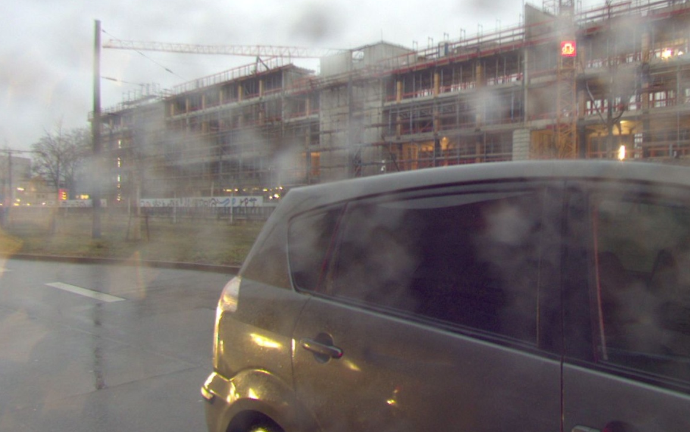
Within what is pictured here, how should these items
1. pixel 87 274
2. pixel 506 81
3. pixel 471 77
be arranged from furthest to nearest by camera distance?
pixel 471 77
pixel 506 81
pixel 87 274

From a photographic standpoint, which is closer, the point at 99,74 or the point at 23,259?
the point at 23,259

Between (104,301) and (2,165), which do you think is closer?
(104,301)

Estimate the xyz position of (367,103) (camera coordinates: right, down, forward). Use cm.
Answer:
(271, -1233, 6722)

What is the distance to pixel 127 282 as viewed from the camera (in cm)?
1157

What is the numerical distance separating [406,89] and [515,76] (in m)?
12.6

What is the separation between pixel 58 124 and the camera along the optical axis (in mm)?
32430

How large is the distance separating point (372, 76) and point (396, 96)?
3823 millimetres

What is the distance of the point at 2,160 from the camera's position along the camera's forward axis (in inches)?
1586

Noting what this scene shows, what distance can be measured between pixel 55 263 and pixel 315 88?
6122 cm

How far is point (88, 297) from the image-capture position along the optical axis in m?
10.0

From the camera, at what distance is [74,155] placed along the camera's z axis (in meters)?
33.3

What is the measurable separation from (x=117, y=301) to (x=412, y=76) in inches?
2191

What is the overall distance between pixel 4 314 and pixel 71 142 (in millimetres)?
26265

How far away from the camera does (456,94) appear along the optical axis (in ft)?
188

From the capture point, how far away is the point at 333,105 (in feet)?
236

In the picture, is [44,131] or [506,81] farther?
[506,81]

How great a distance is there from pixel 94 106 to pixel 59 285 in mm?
19323

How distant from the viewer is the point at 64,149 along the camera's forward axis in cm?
3260

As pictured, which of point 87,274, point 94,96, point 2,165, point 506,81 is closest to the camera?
point 87,274

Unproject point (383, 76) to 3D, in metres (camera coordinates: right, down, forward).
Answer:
(4.44, -14.79, 64.37)

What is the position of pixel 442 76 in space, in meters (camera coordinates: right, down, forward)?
(10.51, -14.51, 62.34)

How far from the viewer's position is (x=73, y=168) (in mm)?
32399
